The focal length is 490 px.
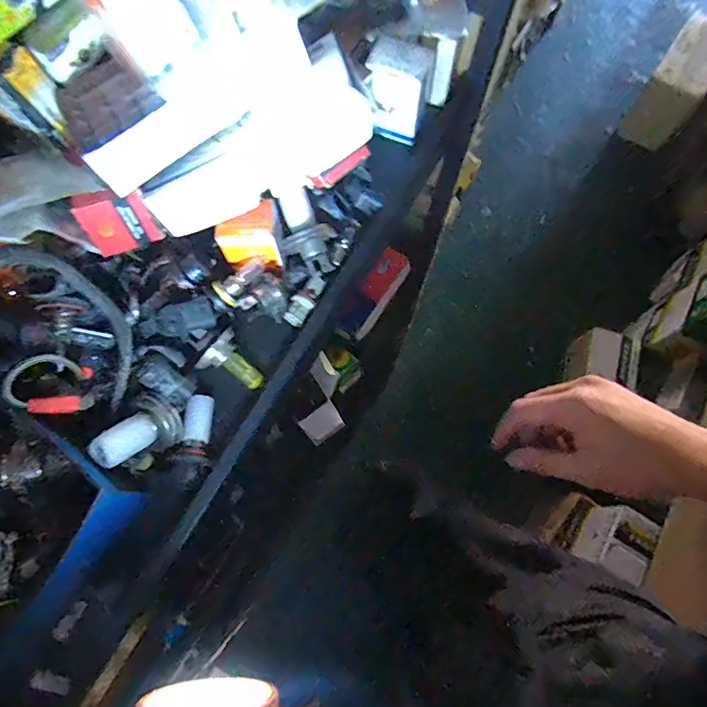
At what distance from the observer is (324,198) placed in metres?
0.397

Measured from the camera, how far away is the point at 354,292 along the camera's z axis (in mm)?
746

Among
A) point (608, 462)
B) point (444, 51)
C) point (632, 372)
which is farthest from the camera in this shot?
point (632, 372)

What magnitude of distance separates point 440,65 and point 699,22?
7.607 ft

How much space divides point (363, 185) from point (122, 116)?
19.2 centimetres

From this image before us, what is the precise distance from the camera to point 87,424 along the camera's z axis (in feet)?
1.112

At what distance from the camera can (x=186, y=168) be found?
35.4 cm

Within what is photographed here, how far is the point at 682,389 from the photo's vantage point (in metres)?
1.407

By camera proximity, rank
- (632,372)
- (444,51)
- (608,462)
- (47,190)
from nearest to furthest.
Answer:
(47,190) < (608,462) < (444,51) < (632,372)

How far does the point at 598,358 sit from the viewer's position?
151.2 cm

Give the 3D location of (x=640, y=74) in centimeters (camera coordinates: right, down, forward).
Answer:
(129.2, -125.5, 221.2)

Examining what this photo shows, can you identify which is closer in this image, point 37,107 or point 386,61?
point 37,107

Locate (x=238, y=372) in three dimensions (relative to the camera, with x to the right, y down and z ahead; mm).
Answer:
(-89, 15, 380)

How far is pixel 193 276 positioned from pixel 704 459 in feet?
1.264

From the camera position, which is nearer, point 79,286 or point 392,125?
point 79,286

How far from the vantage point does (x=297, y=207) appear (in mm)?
394

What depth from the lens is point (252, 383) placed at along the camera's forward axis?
0.383 metres

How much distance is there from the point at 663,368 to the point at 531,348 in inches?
14.34

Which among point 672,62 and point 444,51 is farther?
point 672,62

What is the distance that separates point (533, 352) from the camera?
1.536 metres

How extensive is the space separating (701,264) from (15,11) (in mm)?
1639

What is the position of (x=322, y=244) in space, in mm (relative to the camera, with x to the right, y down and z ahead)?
(-26, -90, 403)

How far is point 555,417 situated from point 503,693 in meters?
0.429
